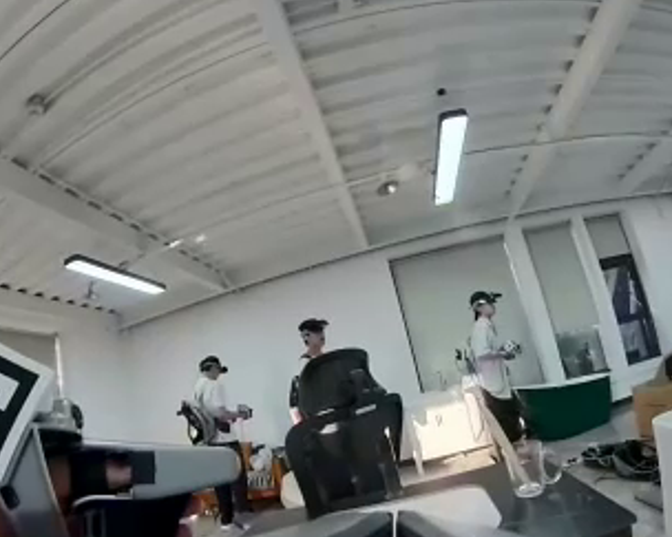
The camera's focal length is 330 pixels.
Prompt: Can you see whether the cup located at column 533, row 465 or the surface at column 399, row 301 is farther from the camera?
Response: the surface at column 399, row 301

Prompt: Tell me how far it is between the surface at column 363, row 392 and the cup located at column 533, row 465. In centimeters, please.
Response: about 58.8 cm

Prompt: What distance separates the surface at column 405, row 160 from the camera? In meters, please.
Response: about 3.043 m

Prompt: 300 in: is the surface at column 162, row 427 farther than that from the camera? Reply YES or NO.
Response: NO

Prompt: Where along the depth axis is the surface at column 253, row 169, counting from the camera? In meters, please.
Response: about 2.795 m

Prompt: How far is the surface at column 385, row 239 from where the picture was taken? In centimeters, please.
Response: about 421.7 cm

